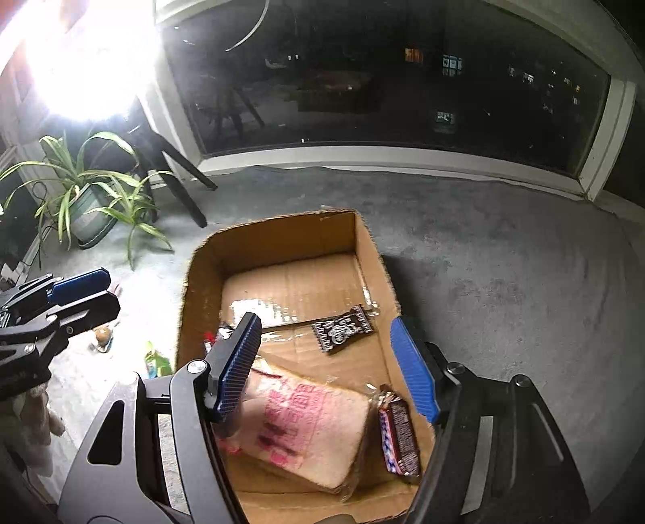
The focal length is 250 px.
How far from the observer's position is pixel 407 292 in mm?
246

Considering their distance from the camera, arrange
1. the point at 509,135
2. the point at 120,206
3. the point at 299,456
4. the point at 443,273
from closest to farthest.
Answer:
the point at 299,456
the point at 443,273
the point at 120,206
the point at 509,135

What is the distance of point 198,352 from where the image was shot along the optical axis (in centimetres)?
18.7

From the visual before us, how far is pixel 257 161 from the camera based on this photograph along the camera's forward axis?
411 mm

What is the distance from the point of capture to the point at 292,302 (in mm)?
247

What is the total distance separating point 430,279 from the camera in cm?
25.1

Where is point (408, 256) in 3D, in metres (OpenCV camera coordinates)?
(0.097, 0.003, 0.273)

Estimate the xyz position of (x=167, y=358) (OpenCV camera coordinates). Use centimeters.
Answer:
(-17.4, 11.5, 21.8)

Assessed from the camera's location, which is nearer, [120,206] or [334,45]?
[334,45]

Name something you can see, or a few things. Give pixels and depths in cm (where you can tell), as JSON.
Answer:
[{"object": "small black packet", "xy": [343, 328], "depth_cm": 21.7}, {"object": "pink-printed bread pack", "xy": [311, 423], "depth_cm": 14.2}, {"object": "potted plant", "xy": [93, 193]}, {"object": "open cardboard box", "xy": [282, 238], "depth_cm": 25.5}]

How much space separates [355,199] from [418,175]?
0.406ft

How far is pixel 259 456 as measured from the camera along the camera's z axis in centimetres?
13.0

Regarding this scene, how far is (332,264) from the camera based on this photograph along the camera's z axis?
0.270 meters

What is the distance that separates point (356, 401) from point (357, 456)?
0.141ft

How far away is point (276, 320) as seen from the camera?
23.5 cm

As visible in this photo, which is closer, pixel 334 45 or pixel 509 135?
pixel 334 45

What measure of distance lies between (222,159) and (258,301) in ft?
1.050

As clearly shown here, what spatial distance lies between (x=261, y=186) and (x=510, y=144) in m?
0.462
